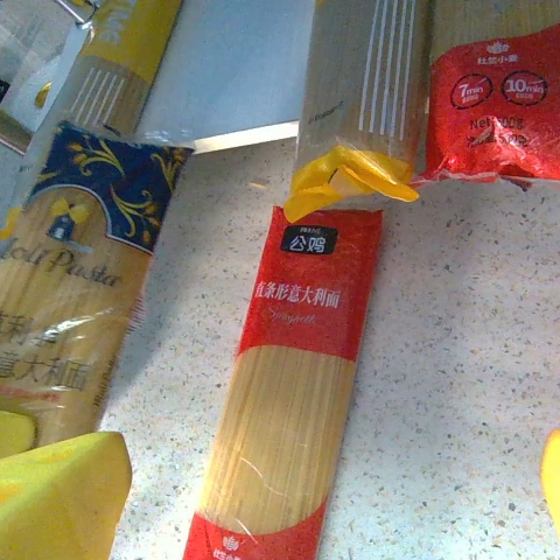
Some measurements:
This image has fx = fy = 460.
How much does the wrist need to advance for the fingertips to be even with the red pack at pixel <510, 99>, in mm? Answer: 164 millimetres
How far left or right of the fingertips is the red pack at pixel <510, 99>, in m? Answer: right by 0.085 metres
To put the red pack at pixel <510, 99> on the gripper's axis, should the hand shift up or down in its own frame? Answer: up
